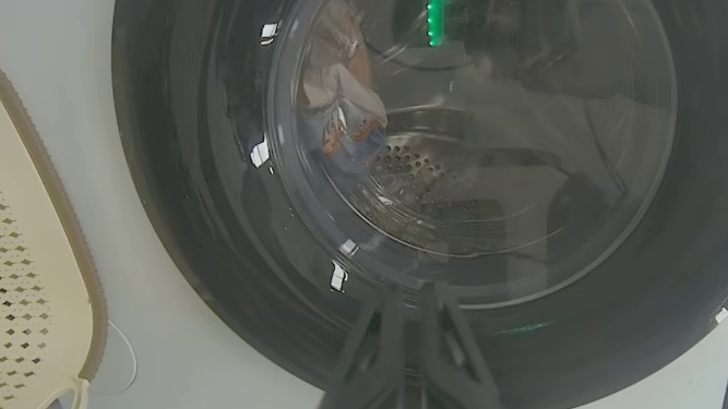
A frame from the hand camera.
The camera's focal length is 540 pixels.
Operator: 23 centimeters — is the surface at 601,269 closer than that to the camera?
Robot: no
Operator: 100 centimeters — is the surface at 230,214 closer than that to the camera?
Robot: yes
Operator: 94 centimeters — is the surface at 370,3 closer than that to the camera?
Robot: yes
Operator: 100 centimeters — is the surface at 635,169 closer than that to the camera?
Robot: yes
